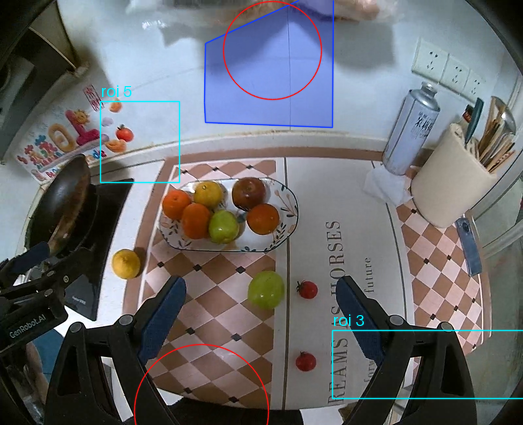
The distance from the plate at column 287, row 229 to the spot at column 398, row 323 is 11.8 inches.
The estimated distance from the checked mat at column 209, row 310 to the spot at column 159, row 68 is 19.1 inches.
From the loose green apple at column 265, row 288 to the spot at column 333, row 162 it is 13.4 inches.
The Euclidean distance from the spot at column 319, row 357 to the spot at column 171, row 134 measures 23.3 inches.
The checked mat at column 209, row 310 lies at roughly 12.7 inches from the camera.
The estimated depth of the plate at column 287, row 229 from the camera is 14.2 inches.
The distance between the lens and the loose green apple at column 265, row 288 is 11.2 inches.
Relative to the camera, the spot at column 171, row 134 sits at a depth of 18.0 inches.
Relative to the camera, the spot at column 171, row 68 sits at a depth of 11.5 inches.
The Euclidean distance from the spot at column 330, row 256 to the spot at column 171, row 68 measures 19.2 inches.
